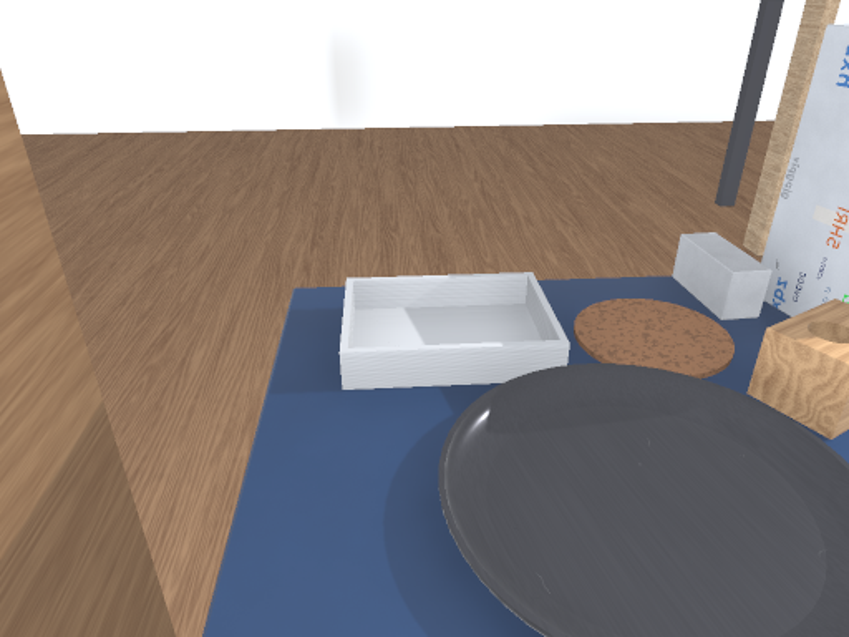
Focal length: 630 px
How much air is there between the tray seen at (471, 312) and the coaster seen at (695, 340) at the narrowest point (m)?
0.020
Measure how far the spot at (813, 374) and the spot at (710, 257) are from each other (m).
0.145
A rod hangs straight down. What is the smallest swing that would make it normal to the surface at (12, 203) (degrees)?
90
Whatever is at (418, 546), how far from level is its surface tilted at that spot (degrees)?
0
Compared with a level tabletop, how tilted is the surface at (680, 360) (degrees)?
0
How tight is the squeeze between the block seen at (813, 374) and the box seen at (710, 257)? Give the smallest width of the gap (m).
0.058
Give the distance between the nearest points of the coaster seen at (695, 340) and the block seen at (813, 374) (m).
0.023
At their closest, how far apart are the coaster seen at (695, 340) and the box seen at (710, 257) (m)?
0.011
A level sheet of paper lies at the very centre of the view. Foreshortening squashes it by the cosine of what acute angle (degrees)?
61
